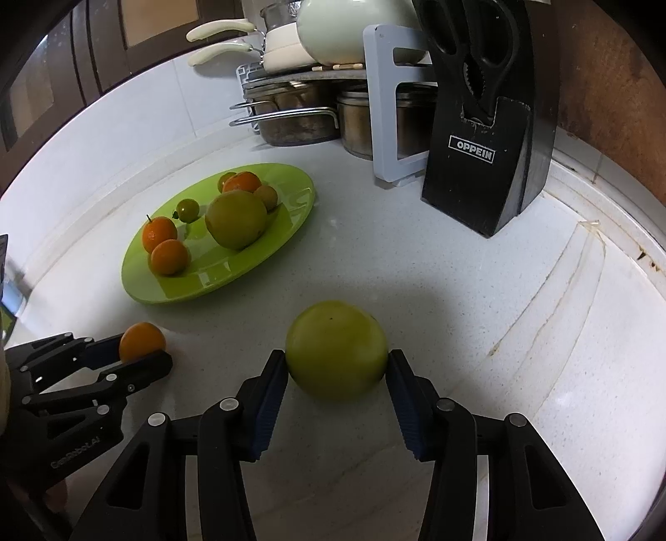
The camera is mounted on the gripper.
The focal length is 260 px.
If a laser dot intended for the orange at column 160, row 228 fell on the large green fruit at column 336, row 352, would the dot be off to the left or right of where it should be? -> right
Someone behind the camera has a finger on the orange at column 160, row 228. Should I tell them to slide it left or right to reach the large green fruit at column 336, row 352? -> right
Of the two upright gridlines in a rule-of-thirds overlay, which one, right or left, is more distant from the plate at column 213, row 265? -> right
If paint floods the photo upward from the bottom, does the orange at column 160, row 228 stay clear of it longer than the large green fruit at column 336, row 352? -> yes
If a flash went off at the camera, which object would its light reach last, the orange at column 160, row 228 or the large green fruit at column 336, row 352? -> the orange
